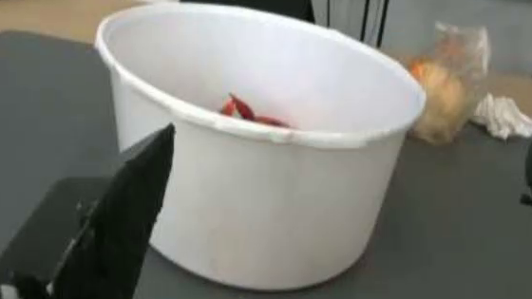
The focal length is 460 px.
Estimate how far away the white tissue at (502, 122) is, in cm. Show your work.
Real size ~ 4.8 cm
Opposite edges: (492, 136), (516, 105)
Size in the image = sqrt((516 - 492)**2 + (136 - 105)**2) = 39 px
Depth = focal length * real size / size in the image = 460 * 4.8 / 39 = 56.6 cm
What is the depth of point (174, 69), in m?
0.388
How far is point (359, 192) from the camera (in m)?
0.283
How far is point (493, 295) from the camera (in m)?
0.341
